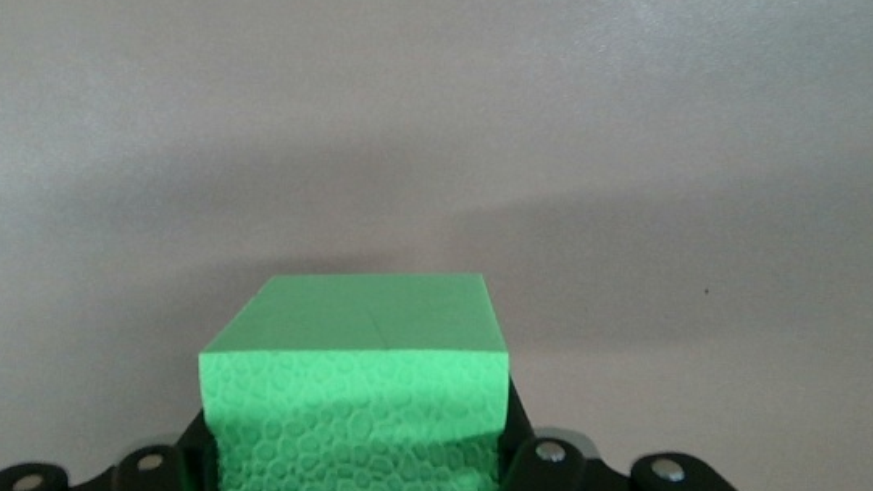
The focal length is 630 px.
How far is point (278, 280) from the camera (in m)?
0.171
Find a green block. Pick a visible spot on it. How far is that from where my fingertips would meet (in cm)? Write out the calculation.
Where the fingertips would meet: at (367, 393), depth ≈ 16.4 cm
Green block: at (357, 390), depth ≈ 12.1 cm
Ahead = object depth - fingertip depth = 12.1 - 16.4 = -4.3 cm
Right of the fingertips ≈ 0.1 cm
Down from the fingertips ≈ -1.6 cm
Total distance = sqrt(ahead^2 + right^2 + down^2) = sqrt((-4.3)^2 + 0.1^2 + (-1.6)^2) = 4.6 cm
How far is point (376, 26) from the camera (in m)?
0.253
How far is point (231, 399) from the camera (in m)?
0.122
